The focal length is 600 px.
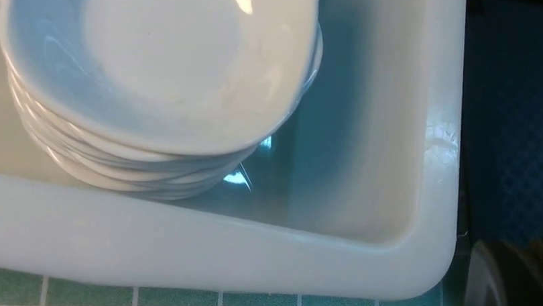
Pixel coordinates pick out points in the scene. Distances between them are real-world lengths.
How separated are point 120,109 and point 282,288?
3.69 inches

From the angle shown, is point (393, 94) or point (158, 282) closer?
point (158, 282)

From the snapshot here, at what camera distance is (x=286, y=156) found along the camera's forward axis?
1.256ft

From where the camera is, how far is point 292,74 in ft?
0.829

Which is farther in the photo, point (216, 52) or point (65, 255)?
point (216, 52)

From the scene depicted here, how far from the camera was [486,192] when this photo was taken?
1.325 feet

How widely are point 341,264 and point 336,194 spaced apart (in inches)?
3.83

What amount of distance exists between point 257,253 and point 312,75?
0.267 ft

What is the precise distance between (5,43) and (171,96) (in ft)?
0.216

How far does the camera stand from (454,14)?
26.7 cm

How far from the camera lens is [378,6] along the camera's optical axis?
310 millimetres

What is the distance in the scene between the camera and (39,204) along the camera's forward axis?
0.668 feet

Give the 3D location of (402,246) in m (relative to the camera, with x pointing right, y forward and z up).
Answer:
(0.051, 0.238, -0.037)

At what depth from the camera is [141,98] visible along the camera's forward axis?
0.249m

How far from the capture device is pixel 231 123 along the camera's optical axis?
0.808 ft

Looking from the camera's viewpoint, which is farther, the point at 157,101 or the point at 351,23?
the point at 351,23

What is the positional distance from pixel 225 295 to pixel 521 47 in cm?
27.8

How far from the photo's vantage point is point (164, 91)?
25.4 centimetres

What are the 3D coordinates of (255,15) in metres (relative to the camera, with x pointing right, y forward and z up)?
(-0.007, 0.273, 0.062)

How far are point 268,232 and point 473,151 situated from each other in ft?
0.771

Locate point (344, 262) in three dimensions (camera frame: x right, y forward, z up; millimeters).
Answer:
(28, 228, -41)
